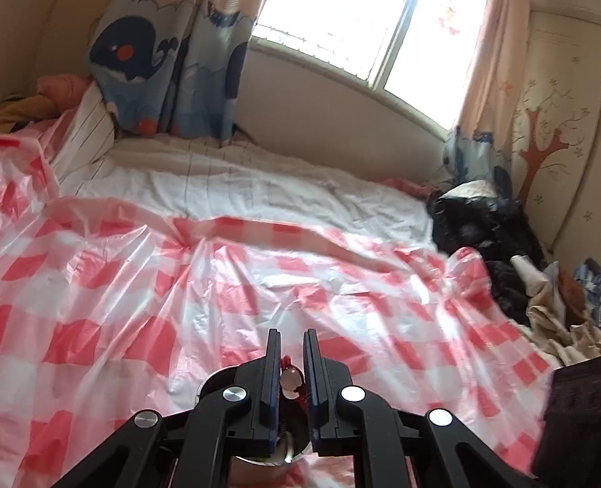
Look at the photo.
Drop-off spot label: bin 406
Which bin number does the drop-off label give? The label gives bin 406.
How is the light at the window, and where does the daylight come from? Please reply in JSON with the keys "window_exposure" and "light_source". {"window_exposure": "overexposed", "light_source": "window at the top of the picture"}
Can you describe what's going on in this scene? A black gripper reaches toward a small round container holding something red and silvery. Around it is a rumpled red and white checked plastic sheet, with pale bedding behind. Patterned curtains frame a bright window, and a dark bag and some cloth are piled on the right.
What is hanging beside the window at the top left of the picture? A curtain with a whale print
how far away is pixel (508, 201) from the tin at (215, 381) 102.1 centimeters
